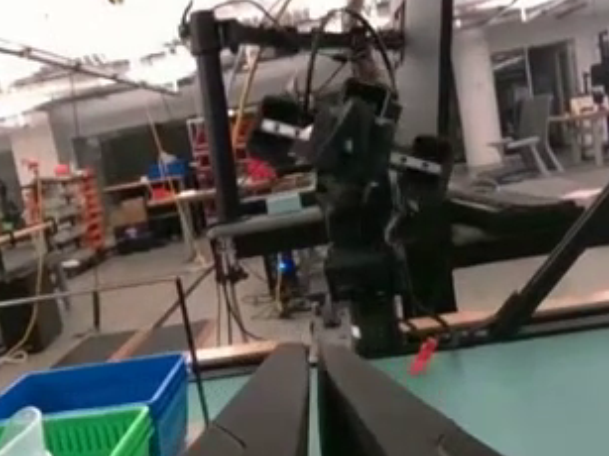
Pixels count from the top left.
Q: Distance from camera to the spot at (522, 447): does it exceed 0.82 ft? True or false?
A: true
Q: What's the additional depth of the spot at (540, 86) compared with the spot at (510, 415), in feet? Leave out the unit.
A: 12.0
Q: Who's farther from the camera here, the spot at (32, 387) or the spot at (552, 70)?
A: spot at (552, 70)
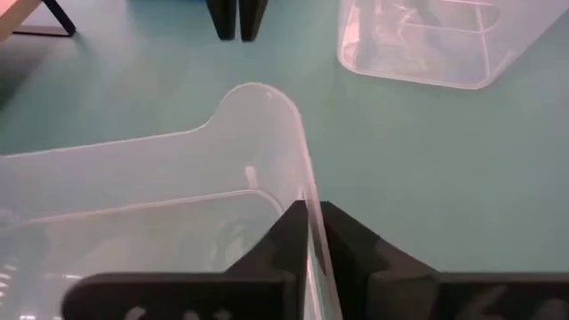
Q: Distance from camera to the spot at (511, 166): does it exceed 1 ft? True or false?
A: false
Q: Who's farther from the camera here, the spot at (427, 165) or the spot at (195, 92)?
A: spot at (195, 92)
